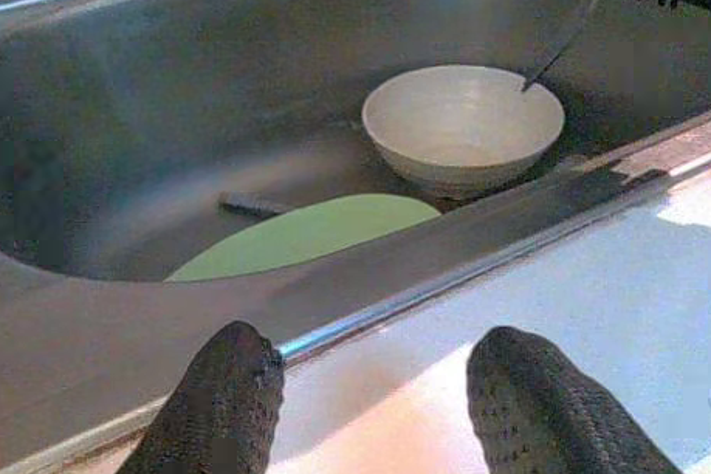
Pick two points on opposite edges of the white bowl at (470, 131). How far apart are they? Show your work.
Physical span ≈ 15.4 cm
Opposite edges: (367, 131), (559, 131)
Apparent span = 559 - 367 = 192 px
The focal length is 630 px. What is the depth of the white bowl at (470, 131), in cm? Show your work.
Depth = focal length · physical span / apparent span = 630 · 15.4 / 192 = 50.5 cm
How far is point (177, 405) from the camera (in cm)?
7.8
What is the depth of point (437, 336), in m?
0.159
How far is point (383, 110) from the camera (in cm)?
53.7
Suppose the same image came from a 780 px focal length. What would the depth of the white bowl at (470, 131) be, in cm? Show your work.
Depth = focal length · physical span / apparent span = 780 · 15.4 / 192 = 62.6 cm
